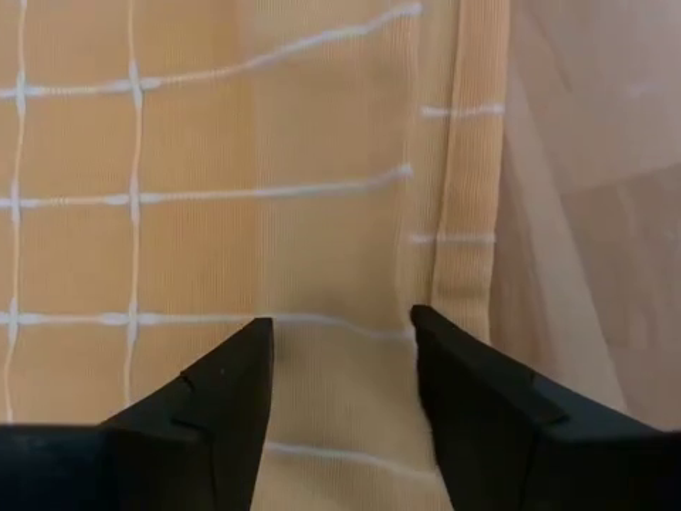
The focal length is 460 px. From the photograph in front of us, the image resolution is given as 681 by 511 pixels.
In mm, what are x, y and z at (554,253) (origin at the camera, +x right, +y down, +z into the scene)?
(48, 0, 108)

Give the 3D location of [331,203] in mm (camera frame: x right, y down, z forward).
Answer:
(-3, -13, 113)

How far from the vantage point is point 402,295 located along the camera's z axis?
0.109 meters

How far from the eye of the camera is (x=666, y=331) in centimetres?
10.5

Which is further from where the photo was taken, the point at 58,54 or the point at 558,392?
the point at 58,54

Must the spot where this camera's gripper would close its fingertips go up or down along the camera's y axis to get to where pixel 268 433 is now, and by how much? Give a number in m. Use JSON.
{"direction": "down", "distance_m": 0.023}

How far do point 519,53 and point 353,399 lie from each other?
91 millimetres

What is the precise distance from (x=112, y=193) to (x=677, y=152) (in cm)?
13.9

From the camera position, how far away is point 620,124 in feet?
0.360

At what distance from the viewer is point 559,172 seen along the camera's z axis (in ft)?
0.359

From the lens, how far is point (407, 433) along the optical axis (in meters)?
0.106

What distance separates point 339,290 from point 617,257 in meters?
0.063

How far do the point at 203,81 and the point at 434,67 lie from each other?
0.198 feet

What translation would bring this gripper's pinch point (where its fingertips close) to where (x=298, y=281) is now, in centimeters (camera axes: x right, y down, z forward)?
(-1.2, -1.4, 0.4)

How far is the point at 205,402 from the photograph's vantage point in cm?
6.4

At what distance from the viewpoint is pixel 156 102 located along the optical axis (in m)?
0.123

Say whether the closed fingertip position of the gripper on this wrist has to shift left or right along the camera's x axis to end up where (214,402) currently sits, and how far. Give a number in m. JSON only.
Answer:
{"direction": "left", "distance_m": 0.019}

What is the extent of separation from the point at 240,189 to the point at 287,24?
43 mm

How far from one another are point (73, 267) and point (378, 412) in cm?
9.1

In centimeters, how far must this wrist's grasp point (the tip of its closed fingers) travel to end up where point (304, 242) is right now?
2.6

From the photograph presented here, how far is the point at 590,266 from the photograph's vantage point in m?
0.107

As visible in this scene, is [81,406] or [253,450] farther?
[81,406]

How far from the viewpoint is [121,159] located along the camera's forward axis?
123mm

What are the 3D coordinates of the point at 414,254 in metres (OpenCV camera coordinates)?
(0.017, 0.000, 0.109)

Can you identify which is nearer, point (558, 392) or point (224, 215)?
point (558, 392)
